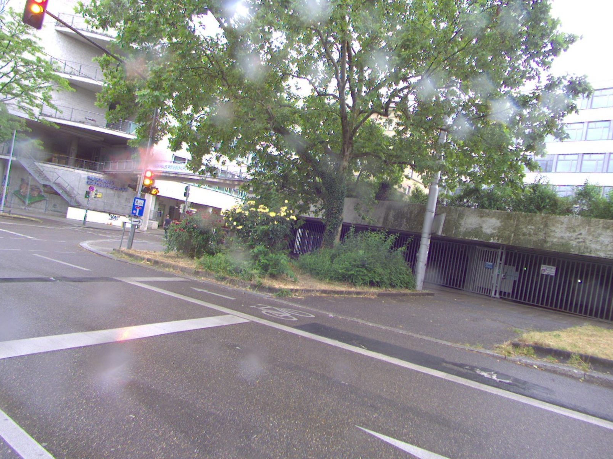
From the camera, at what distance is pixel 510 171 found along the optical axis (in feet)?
39.4

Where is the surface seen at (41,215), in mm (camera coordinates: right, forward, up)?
(-23501, 35443, 1140)

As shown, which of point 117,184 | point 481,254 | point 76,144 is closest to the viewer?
point 481,254

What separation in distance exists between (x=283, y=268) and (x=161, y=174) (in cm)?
2485

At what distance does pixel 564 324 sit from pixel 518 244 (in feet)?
19.0

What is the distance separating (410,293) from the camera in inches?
532

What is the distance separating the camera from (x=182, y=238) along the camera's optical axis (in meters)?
13.4

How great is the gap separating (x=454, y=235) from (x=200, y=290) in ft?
45.6

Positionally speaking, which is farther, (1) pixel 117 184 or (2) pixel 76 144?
(2) pixel 76 144

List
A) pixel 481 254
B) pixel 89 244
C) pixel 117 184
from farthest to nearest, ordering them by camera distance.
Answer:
pixel 117 184 → pixel 481 254 → pixel 89 244

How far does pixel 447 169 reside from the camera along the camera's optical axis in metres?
11.5

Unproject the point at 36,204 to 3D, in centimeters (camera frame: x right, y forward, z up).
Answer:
(-2655, 3922, 231)

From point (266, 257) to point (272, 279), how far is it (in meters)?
0.68

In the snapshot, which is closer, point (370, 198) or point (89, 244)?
point (89, 244)

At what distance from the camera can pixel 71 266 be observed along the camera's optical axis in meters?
10.3

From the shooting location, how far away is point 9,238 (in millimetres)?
15255

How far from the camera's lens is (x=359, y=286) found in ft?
40.6

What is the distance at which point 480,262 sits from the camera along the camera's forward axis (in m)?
18.8

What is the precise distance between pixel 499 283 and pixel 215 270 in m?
14.0

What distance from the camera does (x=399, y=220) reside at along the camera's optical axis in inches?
829

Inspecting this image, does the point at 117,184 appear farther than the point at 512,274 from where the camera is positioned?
Yes

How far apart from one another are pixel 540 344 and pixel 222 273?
7872mm

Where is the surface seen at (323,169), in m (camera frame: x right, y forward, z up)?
(0.76, 16.38, 2.48)
